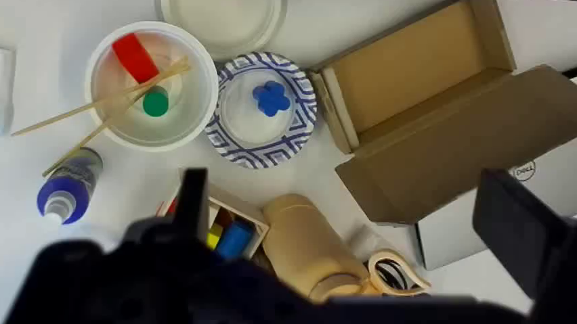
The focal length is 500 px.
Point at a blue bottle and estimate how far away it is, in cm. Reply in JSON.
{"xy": [69, 187], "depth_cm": 49.7}
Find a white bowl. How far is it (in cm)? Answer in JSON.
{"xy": [147, 132], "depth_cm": 62.6}
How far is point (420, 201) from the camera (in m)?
0.571
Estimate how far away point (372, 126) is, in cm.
69.7
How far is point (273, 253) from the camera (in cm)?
61.4
